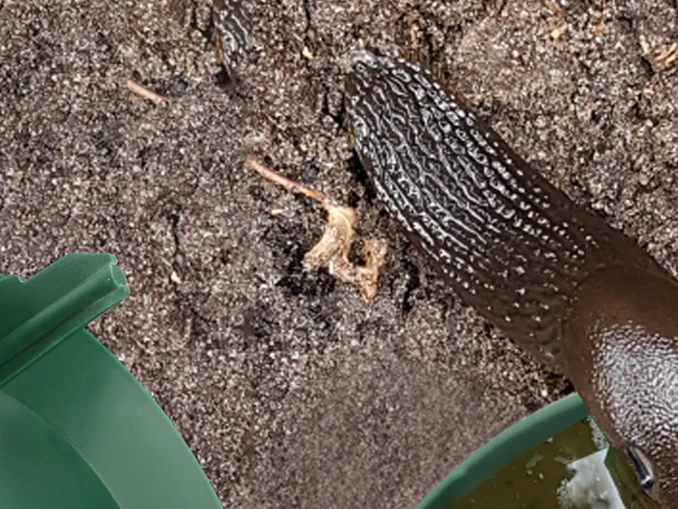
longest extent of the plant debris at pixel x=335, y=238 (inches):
1.1
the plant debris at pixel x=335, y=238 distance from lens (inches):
9.5
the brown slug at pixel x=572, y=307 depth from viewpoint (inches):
8.8
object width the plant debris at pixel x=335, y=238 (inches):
0.4
